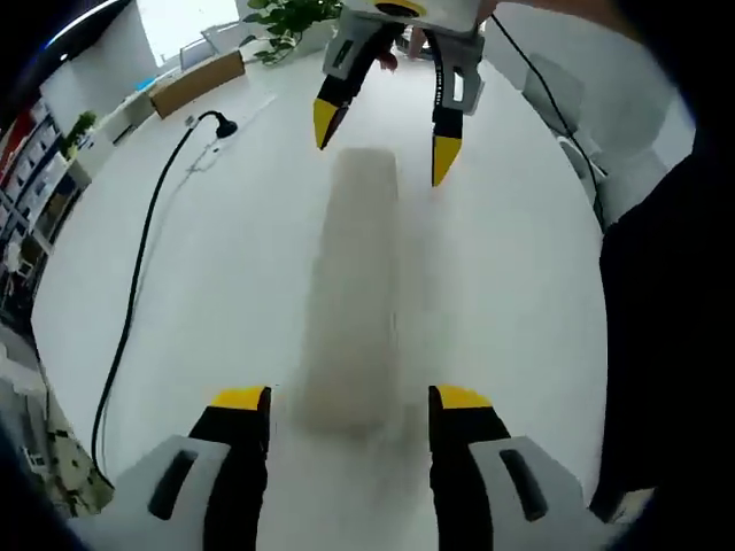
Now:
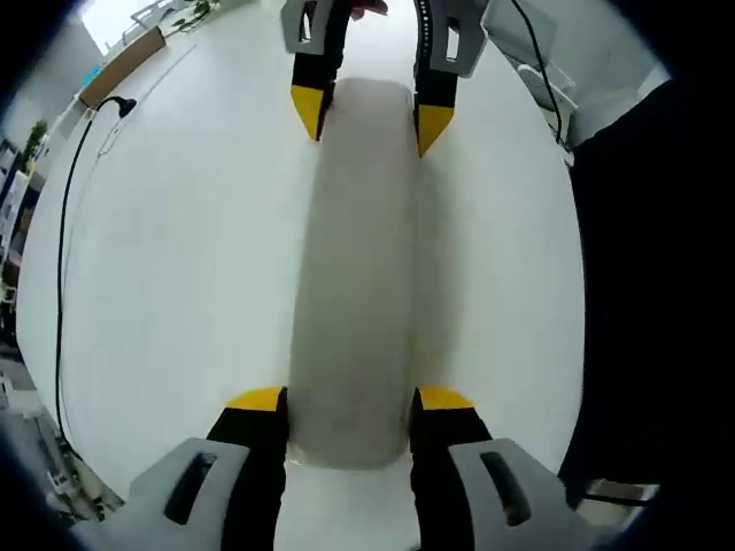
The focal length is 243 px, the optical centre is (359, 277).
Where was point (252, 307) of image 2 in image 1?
[449, 368]
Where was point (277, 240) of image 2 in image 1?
[465, 317]
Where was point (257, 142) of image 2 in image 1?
[429, 225]
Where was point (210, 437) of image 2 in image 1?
on the gripper
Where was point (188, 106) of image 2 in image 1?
[325, 154]
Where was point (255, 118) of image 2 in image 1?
[417, 198]
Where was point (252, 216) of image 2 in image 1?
[442, 294]
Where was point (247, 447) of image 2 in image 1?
on the gripper
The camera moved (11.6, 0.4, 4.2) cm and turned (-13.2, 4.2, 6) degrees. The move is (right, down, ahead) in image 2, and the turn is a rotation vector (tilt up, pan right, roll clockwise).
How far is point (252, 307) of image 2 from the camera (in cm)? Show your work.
In image 1: (449, 368)
Lens distortion: too large to triangulate
Depth ≈ 12.7 cm
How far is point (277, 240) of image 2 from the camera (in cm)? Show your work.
In image 1: (465, 317)
Lens distortion: too large to triangulate
Depth ≈ 13.5 cm
